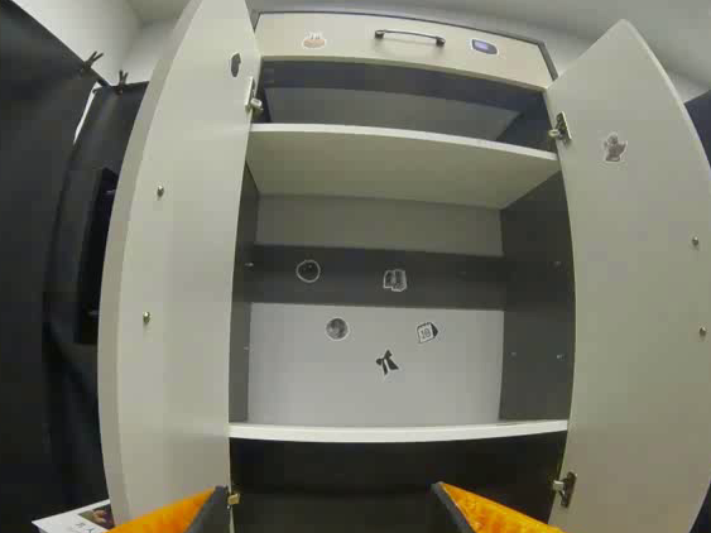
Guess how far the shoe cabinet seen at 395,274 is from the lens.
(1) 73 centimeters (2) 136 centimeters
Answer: 1
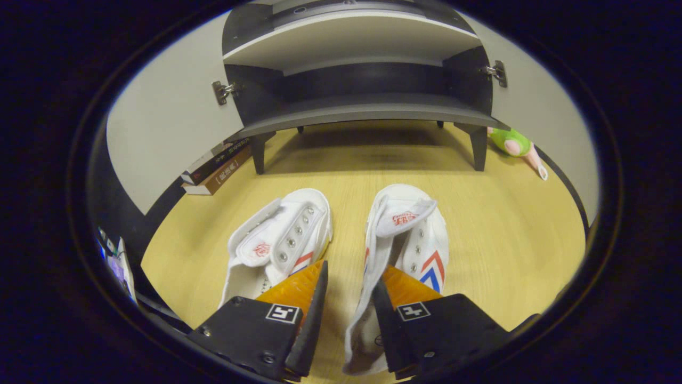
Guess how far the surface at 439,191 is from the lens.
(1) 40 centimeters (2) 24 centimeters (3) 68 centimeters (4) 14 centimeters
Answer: 2
